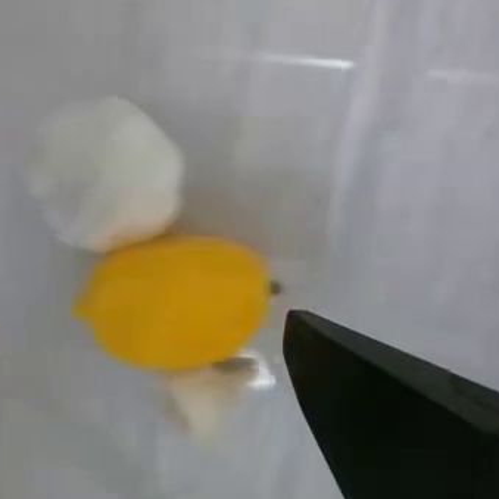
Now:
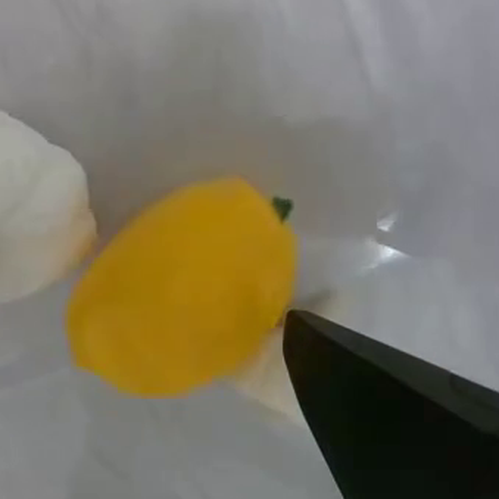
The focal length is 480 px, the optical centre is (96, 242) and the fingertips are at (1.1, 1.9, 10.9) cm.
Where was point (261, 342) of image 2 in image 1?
[206, 364]
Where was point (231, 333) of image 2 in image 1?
[195, 348]
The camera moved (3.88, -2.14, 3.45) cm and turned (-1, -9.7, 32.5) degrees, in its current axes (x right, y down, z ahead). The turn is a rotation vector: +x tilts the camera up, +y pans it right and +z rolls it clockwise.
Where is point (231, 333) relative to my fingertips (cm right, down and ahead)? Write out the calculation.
In image 1: (195, 348)
Lens distortion: small
Without the rotation = (195, 348) rotated by (1, 9.7, -32.5) degrees = (322, 249)
Disparity in x = 322 - 231 = 91 px
Pixels from centre = 322 - 96 = 226 px
Depth = (focal length × move right - pixels from centre × move ahead) / disparity = (480 × 3.88 - 226 × 3.45) / 91 = (1862.4 - 779.7) / 91 = 1082.7 / 91 = 11.9 cm
Right of the camera = (x - centre x) × depth / focal length = (231 - 96) × 11.9 / 480 = 3.3 cm
Down from the camera = (y - centre y) × depth / focal length = (333 - 242) × 11.9 / 480 = 2.3 cm
Offset = (right, down, depth) - fingertips = (3.3, 2.3, 11.9) - (1.1, 1.9, 10.9) = (2.2, 0.4, 1.0) cm
Between the fingers? maybe
